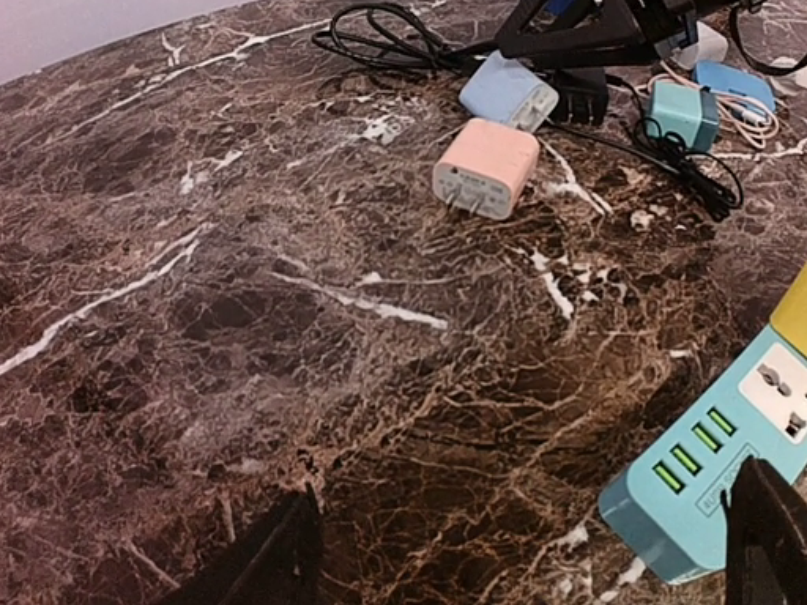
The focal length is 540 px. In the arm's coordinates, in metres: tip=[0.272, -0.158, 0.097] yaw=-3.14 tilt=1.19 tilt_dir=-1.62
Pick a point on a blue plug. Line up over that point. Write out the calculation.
Blue plug: at (773, 407)
Going straight down, the gripper lands at: (465, 579)
Gap right in the picture ~ 0.113 m
Gap up in the picture ~ 0.051 m
Picture right, in the arm's axes = (cos(yaw), sin(yaw)) = (cos(-3.14), sin(-3.14)) = (-1.000, -0.002)
Picture up, in the arm's axes = (-sin(yaw), cos(yaw)) = (0.002, -1.000)
Move = gap right * picture right + gap up * picture up = 0.113 * (-1.000, -0.002) + 0.051 * (0.002, -1.000) = (-0.113, -0.051) m
Goal = tip + move = (0.272, -0.158) + (-0.113, -0.051) = (0.159, -0.209) m
Length of the move = sqrt((-0.113)**2 + (-0.051)**2) = 0.124 m
Lined up before moving (within 0.02 m)? 0.124 >= 0.02, so no
